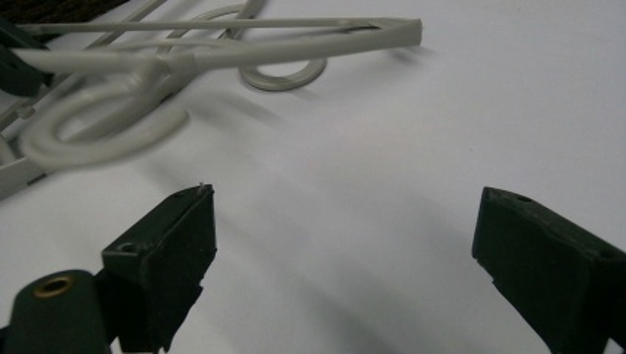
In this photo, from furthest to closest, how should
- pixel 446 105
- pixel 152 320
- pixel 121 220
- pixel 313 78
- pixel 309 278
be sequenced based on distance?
pixel 313 78
pixel 446 105
pixel 121 220
pixel 309 278
pixel 152 320

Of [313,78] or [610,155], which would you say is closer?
[610,155]

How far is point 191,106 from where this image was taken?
8.93 inches

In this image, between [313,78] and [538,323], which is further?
[313,78]

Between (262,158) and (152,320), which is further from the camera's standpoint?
(262,158)

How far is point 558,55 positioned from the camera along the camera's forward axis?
0.212m

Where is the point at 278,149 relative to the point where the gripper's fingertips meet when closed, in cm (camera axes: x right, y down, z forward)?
(-2.9, -2.3, 7.9)

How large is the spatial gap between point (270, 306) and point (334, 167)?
79 mm

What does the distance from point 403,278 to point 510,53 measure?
180 millimetres

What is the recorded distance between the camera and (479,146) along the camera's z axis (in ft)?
0.574

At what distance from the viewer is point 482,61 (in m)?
0.218

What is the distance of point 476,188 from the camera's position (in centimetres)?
16.0

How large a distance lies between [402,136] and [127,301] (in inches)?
6.30

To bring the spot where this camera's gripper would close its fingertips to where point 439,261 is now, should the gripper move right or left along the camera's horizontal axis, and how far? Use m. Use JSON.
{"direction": "right", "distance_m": 0.046}

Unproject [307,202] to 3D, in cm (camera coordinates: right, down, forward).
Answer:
(-0.2, 1.4, 16.7)

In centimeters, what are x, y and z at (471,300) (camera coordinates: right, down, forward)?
(6.4, 5.0, 12.9)

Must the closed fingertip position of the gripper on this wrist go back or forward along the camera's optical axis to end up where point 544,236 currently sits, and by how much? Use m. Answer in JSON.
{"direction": "back", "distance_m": 0.044}

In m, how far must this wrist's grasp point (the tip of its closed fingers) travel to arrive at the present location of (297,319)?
0.058

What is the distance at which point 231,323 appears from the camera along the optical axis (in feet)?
0.443

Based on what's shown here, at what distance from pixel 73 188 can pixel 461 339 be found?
222 millimetres

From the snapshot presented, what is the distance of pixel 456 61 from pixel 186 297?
0.224 metres

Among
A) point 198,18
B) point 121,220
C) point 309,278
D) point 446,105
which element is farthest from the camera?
point 198,18

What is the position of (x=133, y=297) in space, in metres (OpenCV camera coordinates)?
(-0.034, 0.023, 0.060)

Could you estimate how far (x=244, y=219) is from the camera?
166 millimetres

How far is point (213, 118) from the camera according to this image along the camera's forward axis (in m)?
0.216

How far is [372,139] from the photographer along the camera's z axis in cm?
18.8

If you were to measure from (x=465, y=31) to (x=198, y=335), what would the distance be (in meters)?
0.264
